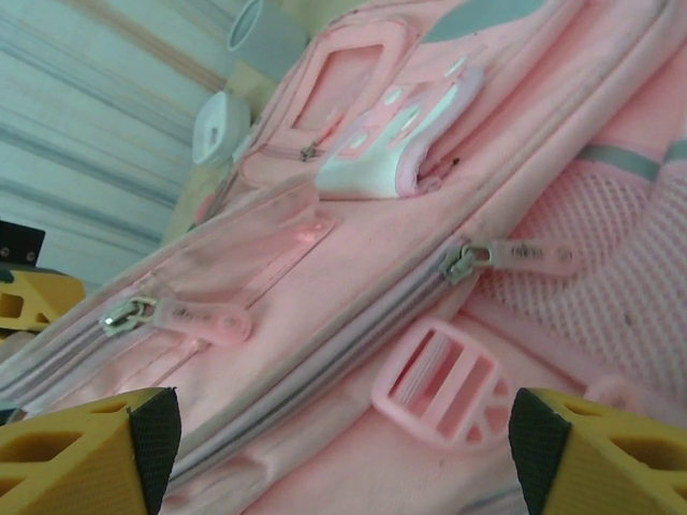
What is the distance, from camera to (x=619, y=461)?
61 millimetres

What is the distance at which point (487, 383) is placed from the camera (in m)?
0.130

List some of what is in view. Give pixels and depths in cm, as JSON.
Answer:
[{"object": "pink buckle", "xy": [441, 381], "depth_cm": 13.4}]

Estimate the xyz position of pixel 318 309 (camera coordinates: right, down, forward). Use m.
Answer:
(-0.007, 0.018, 0.138)

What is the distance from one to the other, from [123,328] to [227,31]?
751 millimetres

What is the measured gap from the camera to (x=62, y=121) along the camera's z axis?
24.98 inches

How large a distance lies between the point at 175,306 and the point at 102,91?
66.8 centimetres

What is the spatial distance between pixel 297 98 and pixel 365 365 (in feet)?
0.941

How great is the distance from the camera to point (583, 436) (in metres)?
0.069

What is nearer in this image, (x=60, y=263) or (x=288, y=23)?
(x=288, y=23)

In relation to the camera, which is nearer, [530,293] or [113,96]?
[530,293]

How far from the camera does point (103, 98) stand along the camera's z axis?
25.94 inches

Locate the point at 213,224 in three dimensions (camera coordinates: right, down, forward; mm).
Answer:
(-46, -11, 152)

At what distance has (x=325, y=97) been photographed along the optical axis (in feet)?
1.090

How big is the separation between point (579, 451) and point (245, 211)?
4.83 inches

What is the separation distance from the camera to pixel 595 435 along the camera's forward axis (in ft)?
0.225

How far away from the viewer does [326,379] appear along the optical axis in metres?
0.132

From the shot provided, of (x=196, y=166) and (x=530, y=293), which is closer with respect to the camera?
(x=530, y=293)
